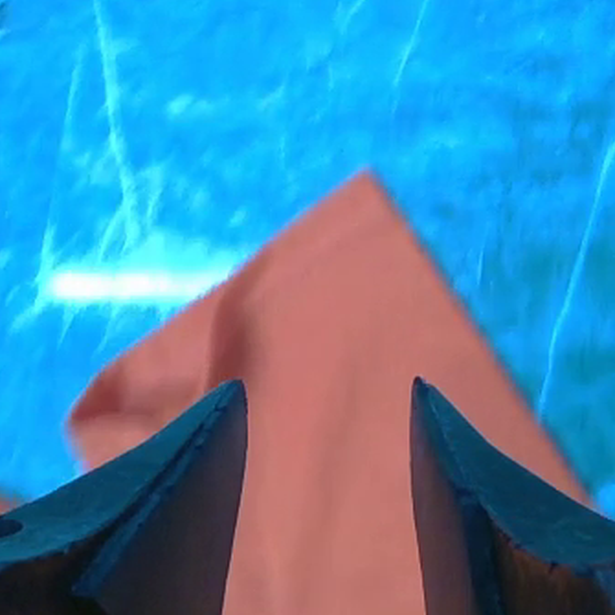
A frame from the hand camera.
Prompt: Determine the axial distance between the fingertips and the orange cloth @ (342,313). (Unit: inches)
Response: 3.3 in.

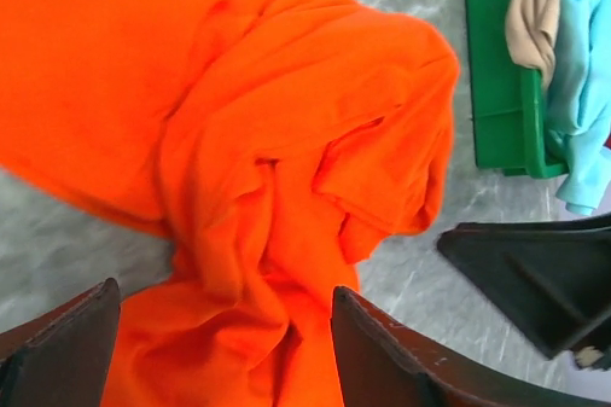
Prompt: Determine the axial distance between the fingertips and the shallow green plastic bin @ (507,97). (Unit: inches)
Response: 11.1 in.

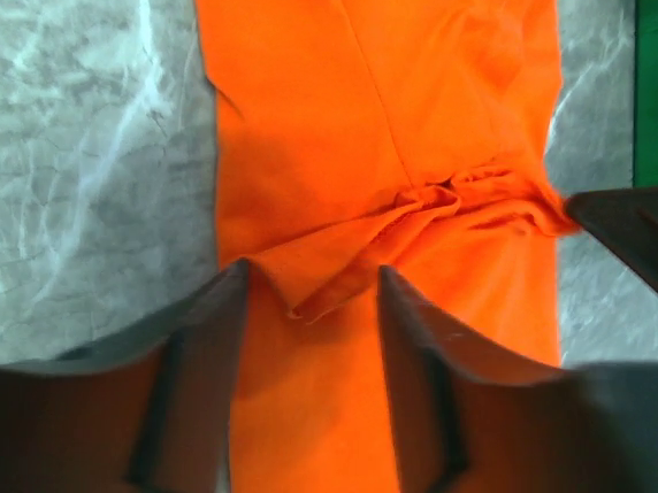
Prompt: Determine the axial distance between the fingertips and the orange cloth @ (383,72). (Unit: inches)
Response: 3.5 in.

